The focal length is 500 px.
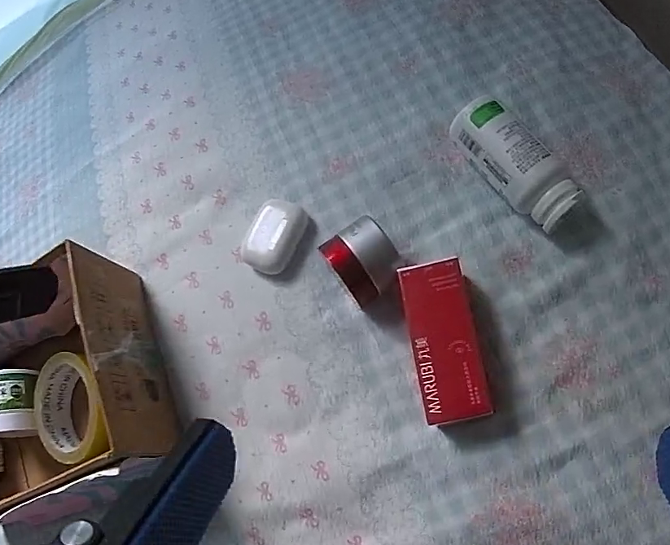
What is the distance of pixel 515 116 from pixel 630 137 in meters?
0.103

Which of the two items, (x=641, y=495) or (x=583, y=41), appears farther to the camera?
(x=583, y=41)

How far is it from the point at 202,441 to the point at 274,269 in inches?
11.07

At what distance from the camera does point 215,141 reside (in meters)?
0.451

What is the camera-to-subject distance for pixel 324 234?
1.288 ft

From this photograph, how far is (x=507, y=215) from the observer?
35.0 cm

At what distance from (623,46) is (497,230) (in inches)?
8.79

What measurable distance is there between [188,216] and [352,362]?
0.202m

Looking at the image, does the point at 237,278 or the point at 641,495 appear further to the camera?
the point at 237,278

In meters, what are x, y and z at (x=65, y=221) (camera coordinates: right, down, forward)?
(-0.296, -0.054, 0.485)

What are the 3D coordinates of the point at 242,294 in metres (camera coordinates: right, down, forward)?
(-0.076, 0.017, 0.400)

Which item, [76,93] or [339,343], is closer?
[339,343]

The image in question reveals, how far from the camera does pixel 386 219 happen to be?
0.380m

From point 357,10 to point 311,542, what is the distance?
1.543 feet

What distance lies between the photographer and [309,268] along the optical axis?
1.277 feet

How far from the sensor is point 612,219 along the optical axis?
0.322 m

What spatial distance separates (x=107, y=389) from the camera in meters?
0.314

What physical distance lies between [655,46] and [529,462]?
1.798ft

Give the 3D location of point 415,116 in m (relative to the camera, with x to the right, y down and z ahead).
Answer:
(0.063, -0.129, 0.395)

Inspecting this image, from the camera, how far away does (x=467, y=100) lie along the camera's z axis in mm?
385

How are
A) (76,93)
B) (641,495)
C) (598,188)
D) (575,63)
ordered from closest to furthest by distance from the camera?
(641,495) < (598,188) < (575,63) < (76,93)

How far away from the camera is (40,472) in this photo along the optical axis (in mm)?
417

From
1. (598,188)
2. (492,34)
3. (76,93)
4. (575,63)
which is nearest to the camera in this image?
(598,188)
